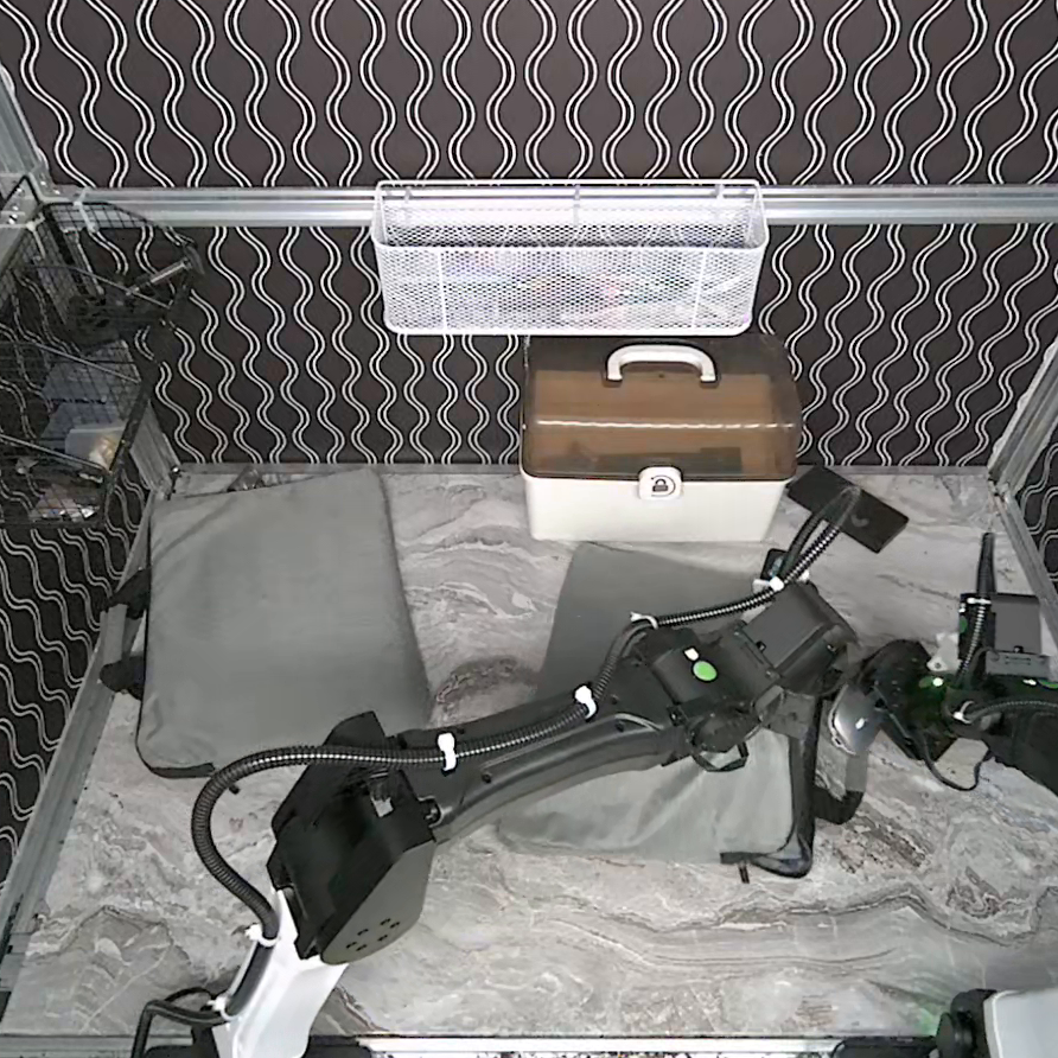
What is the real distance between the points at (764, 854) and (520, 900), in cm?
24.1
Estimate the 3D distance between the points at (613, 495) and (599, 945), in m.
0.487
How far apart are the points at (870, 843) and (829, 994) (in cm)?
15.6
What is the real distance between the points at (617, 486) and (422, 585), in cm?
27.6
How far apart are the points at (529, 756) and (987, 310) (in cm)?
88.8
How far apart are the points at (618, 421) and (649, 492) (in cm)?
9.4
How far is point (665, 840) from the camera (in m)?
0.834
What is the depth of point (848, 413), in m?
1.203
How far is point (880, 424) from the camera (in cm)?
121.3
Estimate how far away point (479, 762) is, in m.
0.507
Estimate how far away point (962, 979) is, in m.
0.819
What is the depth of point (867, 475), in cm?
123.7
